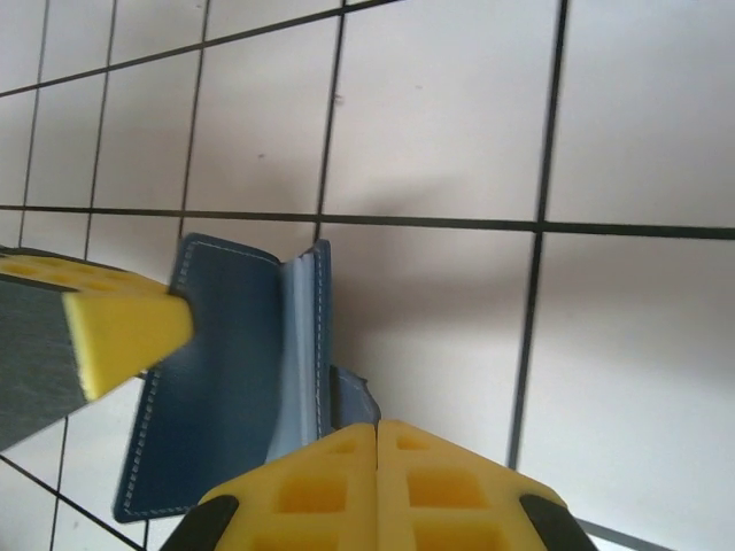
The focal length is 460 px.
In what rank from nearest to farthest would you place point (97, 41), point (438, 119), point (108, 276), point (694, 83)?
point (694, 83) < point (108, 276) < point (438, 119) < point (97, 41)

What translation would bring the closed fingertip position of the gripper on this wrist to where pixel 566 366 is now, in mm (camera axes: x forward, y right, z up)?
(64, 67, 4)

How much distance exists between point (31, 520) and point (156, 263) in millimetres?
230

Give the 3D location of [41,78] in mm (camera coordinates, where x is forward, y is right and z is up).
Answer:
(364, -263, 163)

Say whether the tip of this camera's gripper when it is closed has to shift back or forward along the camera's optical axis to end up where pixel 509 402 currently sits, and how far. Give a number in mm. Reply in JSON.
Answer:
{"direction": "forward", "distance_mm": 73}

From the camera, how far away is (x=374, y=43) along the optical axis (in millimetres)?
205

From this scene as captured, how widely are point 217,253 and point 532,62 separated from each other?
137mm

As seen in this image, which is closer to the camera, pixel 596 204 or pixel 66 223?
pixel 596 204

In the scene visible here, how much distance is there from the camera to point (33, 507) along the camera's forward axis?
33.1 centimetres

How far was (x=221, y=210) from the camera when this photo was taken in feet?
0.816

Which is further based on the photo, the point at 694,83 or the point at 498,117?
the point at 498,117

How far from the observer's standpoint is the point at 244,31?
0.248m

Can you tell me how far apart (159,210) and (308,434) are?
0.184 metres

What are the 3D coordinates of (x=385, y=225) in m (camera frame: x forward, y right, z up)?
(0.197, 0.008, 0.024)

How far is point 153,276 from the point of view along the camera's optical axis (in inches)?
10.83

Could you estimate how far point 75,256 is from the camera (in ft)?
1.058

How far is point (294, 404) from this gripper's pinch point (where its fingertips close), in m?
0.092

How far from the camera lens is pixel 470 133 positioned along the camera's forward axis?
0.588ft

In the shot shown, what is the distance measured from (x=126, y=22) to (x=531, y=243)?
1.023 ft

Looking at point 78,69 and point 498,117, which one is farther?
point 78,69

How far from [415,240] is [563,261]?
0.191 feet

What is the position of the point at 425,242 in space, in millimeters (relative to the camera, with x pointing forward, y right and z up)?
(187, 24, 15)

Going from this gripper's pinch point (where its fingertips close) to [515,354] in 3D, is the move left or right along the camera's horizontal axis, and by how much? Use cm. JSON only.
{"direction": "right", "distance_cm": 5.2}

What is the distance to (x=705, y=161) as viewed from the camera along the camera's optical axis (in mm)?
140

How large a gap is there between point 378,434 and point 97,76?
0.355 meters

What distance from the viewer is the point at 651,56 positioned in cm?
14.9

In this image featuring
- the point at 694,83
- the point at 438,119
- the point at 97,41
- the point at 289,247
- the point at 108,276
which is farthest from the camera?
the point at 97,41
